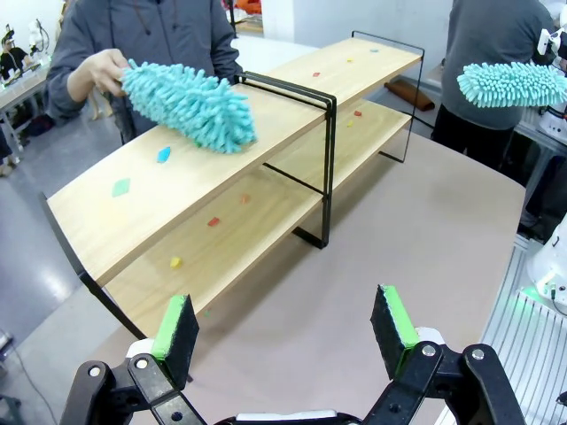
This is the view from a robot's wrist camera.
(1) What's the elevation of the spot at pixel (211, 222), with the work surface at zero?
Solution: 158 mm
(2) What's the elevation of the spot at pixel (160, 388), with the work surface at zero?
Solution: 480 mm
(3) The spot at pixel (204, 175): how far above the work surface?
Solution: 338 mm
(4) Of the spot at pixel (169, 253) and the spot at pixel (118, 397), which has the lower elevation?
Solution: The spot at pixel (169, 253)
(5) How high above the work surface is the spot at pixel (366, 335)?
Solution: 0 mm
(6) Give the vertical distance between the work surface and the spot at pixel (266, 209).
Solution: 159 mm
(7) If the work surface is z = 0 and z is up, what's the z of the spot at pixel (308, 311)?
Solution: 0 mm
